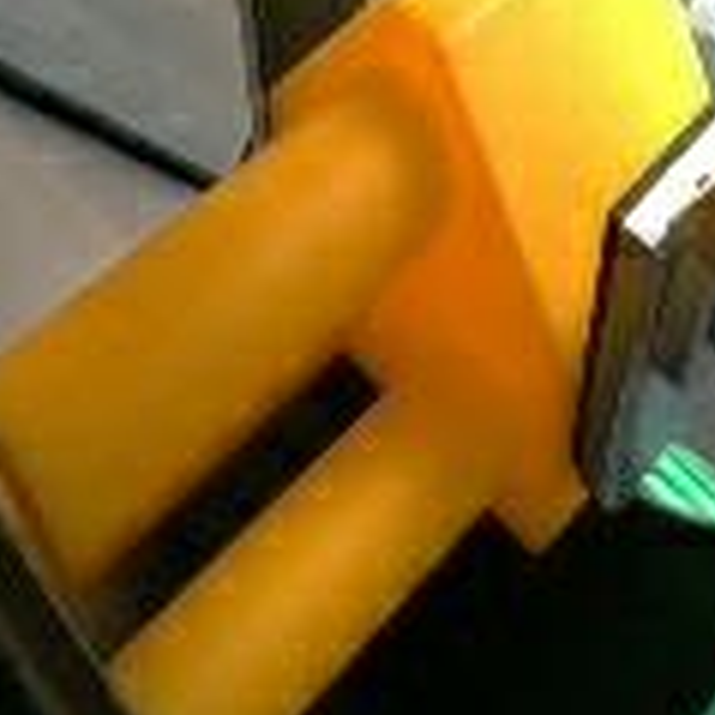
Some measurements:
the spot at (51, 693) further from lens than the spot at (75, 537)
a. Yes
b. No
b
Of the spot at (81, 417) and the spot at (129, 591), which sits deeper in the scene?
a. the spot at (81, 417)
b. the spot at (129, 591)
b
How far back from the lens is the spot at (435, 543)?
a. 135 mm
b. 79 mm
a
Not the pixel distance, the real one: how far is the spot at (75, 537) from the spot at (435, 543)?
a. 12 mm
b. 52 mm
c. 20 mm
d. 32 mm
b
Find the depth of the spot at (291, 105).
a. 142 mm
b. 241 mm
a
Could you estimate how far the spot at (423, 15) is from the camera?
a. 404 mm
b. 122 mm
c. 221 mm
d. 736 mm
b
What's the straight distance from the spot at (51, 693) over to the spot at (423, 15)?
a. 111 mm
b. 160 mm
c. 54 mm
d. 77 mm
d
